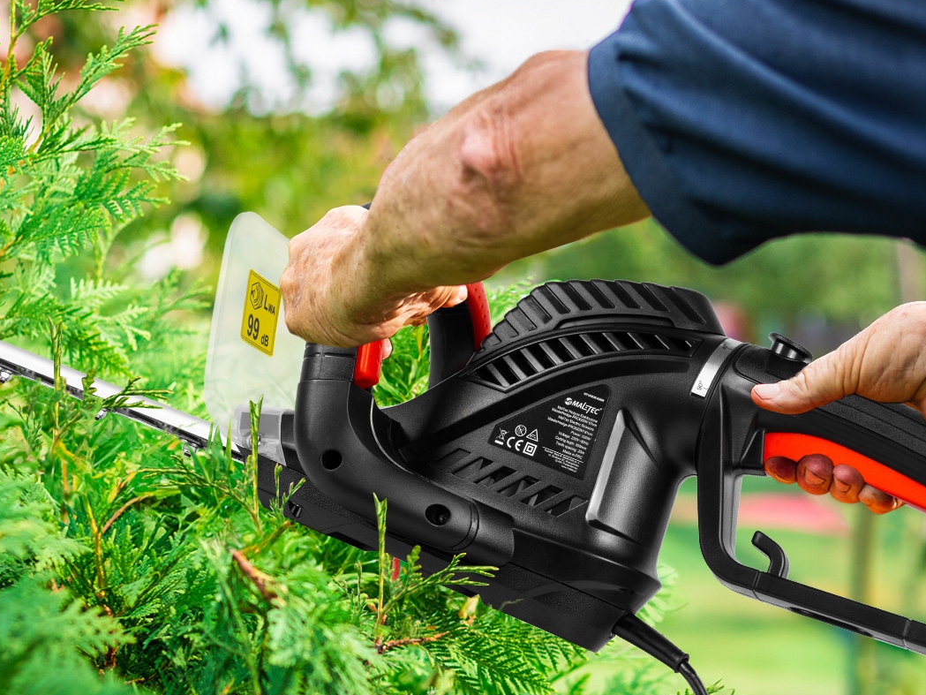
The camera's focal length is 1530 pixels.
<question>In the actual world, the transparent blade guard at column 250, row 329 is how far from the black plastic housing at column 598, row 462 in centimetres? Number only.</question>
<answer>22.8</answer>
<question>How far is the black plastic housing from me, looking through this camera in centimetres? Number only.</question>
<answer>90.4</answer>
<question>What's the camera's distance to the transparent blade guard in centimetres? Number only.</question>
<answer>93.6</answer>
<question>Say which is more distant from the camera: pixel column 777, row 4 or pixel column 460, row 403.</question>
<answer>pixel column 460, row 403</answer>
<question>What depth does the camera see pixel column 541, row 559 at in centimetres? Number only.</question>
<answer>88.7</answer>
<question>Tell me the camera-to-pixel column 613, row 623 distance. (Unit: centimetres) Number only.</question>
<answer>89.5</answer>
